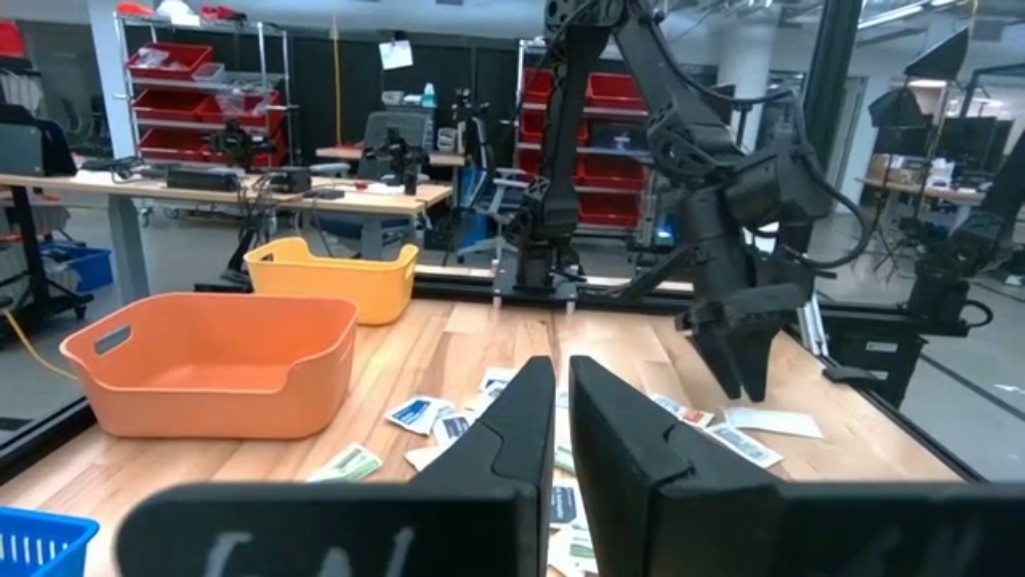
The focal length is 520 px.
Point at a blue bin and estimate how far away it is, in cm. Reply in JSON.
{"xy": [44, 537], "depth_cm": 25.4}
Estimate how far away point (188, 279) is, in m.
3.050
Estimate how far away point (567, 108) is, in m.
0.671
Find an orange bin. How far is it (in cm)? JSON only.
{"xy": [200, 366], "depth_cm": 50.9}
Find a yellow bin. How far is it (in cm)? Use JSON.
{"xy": [293, 273], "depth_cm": 62.6}
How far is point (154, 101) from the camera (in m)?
4.287
